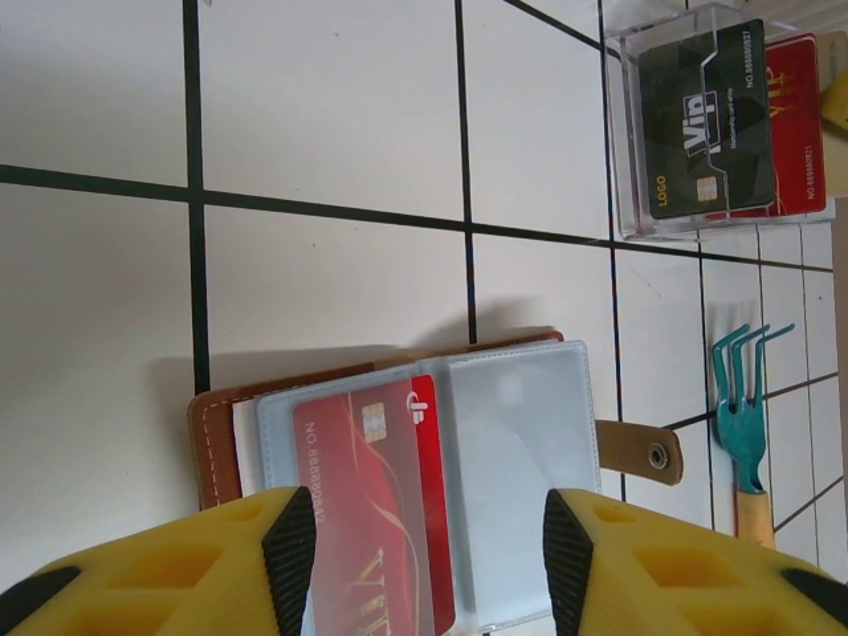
Query: Discarding the one that sits lower in the picture, which of the red VIP card at (x=366, y=444) or the black credit card at (x=708, y=131) is kept?
Result: the black credit card
Query: Suppose a robot labels objects in order along a horizontal pass, and the red VIP card at (x=366, y=444) gets a later label than the black credit card at (x=708, y=131). Did it start at the left or right?
Result: right
Query: To push the black credit card at (x=708, y=131) off the farther of the photo's left and right edges, which side of it do I poke, right or left?
Result: right
Query: Would the black credit card at (x=708, y=131) need a longer hook than the red VIP card at (x=366, y=444) to pull it in to the camera?
Result: yes
Query: In a selfie-style mirrored version of this photo, is the brown card holder at (x=626, y=444) on the right side?
Result: no
